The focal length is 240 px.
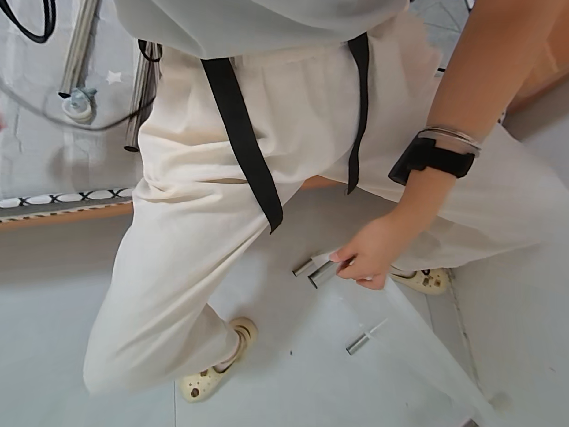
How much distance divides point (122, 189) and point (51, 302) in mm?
1057

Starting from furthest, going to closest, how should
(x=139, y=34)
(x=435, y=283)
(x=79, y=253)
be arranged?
(x=79, y=253)
(x=435, y=283)
(x=139, y=34)

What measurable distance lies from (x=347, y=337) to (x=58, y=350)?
3.907 ft

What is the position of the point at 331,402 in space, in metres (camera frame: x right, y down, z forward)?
(0.146, 0.587, 0.756)

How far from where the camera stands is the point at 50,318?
1036 millimetres

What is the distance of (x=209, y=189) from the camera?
11.87 inches

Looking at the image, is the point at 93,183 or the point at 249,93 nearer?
the point at 249,93

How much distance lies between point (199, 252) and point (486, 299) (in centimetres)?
77.0

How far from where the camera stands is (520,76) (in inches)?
8.63

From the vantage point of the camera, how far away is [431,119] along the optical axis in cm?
26.6

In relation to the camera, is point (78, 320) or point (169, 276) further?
point (78, 320)

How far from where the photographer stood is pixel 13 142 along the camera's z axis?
412mm

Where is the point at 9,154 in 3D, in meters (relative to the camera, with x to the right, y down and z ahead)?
(-0.459, -0.099, 0.408)

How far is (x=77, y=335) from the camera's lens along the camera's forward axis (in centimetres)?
109.2

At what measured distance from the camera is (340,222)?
75.8 cm

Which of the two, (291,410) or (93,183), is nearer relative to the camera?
(93,183)

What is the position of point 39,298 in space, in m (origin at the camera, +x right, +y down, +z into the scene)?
(-1.024, 0.355, 1.023)

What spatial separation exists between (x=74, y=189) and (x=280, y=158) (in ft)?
1.17

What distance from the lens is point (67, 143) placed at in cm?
41.3

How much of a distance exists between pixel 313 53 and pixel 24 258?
1385 millimetres

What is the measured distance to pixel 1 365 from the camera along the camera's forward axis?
2.914 feet

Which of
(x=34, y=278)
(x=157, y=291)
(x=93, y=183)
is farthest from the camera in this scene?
(x=34, y=278)

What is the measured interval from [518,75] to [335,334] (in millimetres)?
732
